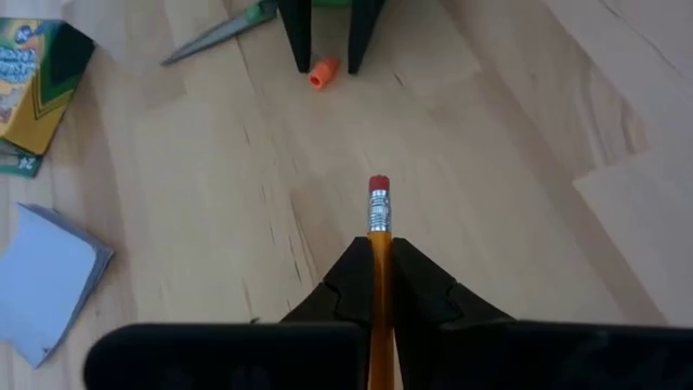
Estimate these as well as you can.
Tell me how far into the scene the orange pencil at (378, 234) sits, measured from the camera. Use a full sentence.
From the lens, the orange pencil at (378, 234) is about 4.2 in away.
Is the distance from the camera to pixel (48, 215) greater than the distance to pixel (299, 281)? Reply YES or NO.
YES.
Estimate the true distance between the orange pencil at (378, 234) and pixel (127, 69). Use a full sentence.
The segment joining the orange pencil at (378, 234) and pixel (127, 69) has a length of 10.3 in.
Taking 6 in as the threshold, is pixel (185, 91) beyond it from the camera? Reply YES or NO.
YES.
